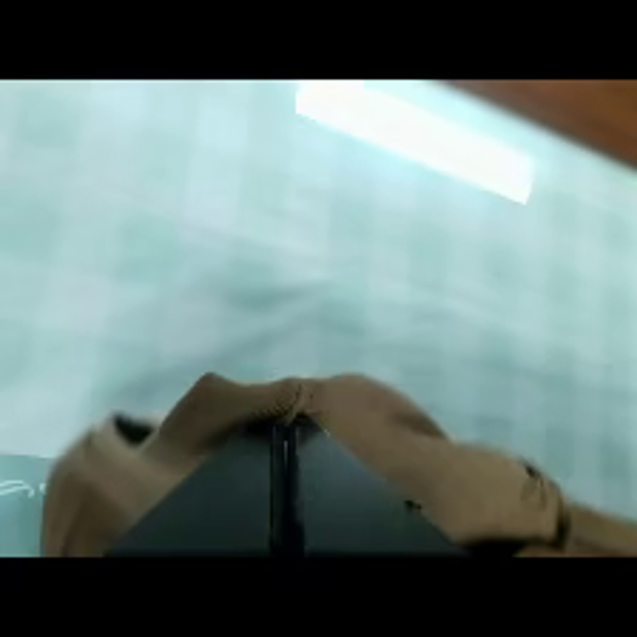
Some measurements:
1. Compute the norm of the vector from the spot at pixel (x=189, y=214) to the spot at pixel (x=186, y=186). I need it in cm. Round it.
2 cm.
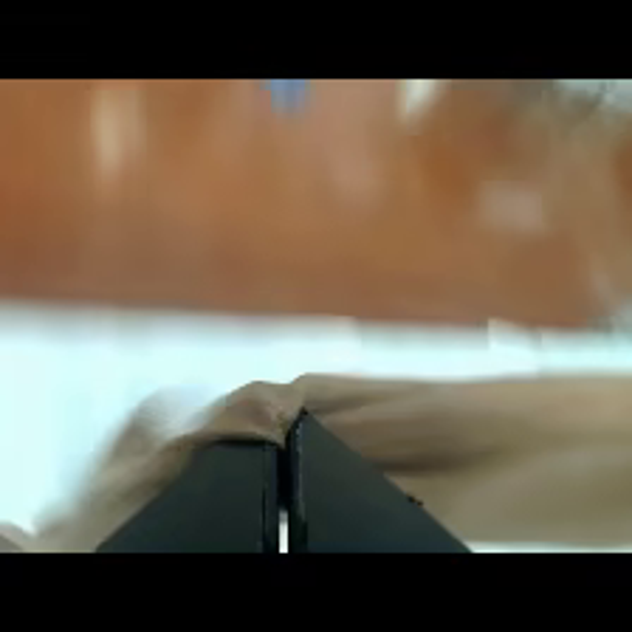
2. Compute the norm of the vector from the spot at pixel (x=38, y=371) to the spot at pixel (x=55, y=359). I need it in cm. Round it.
2 cm.
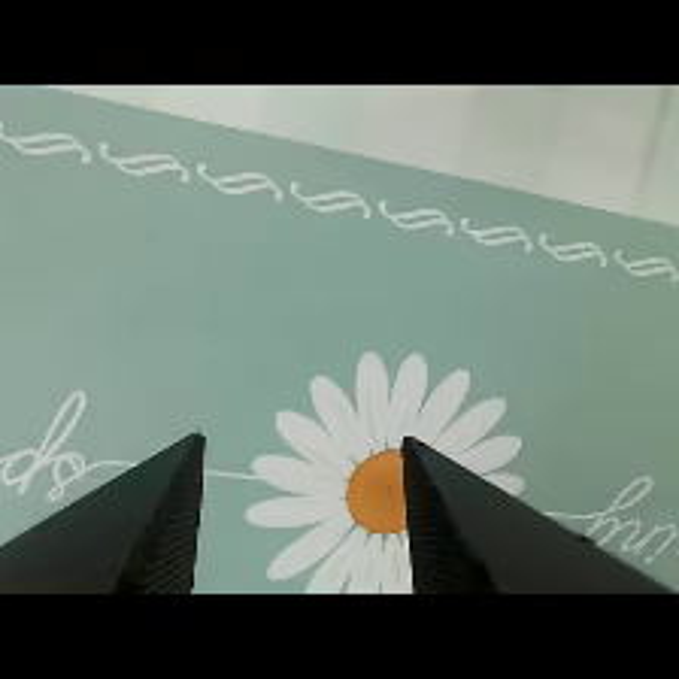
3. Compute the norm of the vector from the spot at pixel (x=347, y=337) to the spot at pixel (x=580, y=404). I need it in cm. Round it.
11 cm.
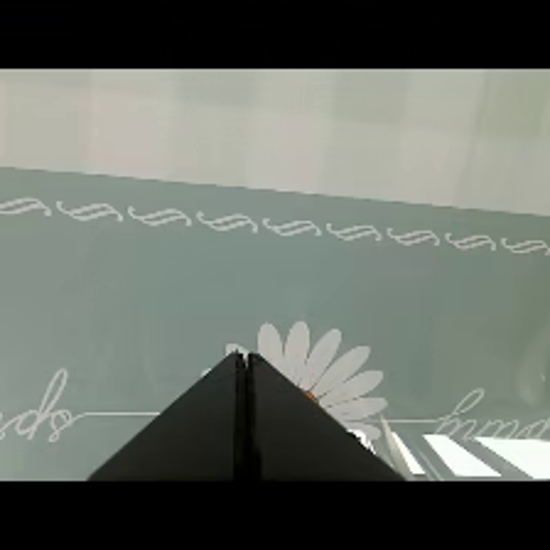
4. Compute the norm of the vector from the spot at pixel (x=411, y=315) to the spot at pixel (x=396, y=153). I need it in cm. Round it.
9 cm.
